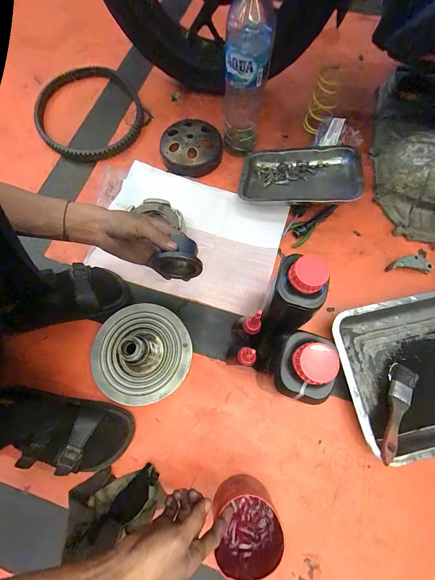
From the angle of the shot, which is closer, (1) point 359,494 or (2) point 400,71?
(1) point 359,494

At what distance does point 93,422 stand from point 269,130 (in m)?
0.829

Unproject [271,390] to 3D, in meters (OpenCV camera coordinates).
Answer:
(0.101, 0.188, 0.474)

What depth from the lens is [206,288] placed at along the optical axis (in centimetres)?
54.2

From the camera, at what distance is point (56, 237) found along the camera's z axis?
36.4 centimetres

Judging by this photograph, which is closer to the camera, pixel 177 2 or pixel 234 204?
pixel 234 204

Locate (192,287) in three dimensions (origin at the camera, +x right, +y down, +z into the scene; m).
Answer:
(-0.054, -0.006, 0.545)

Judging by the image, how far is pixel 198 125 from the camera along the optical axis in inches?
26.07

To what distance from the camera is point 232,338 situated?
0.509 meters

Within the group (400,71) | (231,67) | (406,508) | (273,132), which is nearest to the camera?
(406,508)

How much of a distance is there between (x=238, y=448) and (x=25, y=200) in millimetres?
510

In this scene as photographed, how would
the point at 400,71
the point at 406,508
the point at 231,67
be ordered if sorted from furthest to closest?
1. the point at 400,71
2. the point at 231,67
3. the point at 406,508

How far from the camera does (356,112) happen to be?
82.9cm

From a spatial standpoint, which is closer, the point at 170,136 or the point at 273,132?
the point at 170,136

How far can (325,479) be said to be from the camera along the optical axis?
434 millimetres

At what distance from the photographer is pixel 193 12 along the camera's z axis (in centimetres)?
71.1

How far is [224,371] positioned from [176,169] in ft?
1.638

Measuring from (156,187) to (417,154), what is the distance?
600 millimetres

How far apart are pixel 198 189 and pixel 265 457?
22.80 inches

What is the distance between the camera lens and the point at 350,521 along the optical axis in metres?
0.412

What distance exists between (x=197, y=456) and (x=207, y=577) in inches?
6.62

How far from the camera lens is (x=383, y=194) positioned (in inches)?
23.71

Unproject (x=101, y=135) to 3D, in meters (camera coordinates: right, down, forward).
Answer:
(-0.408, -0.544, 0.896)
